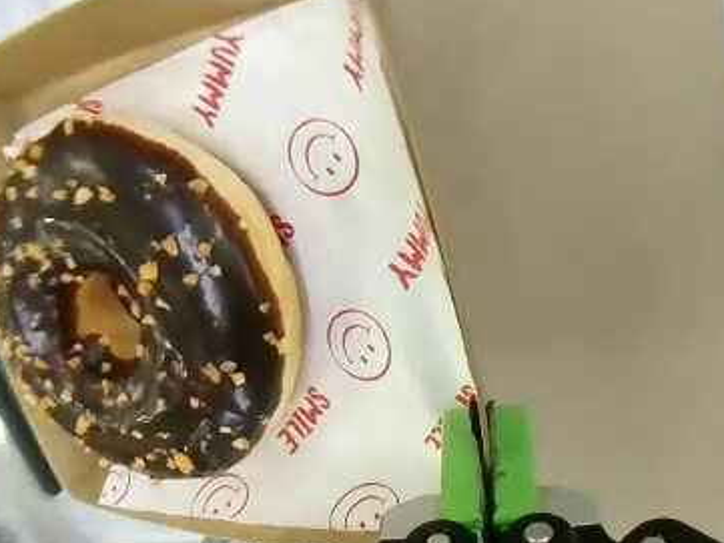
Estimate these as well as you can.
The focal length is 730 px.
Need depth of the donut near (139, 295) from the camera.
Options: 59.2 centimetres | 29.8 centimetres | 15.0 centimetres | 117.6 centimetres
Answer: 15.0 centimetres
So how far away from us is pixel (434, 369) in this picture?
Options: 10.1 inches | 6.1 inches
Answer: 6.1 inches
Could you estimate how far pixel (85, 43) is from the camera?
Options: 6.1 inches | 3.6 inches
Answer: 6.1 inches
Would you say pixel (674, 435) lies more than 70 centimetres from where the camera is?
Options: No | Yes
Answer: No
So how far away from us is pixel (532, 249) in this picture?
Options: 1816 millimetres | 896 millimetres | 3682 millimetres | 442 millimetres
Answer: 442 millimetres
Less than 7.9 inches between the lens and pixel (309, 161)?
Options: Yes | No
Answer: Yes
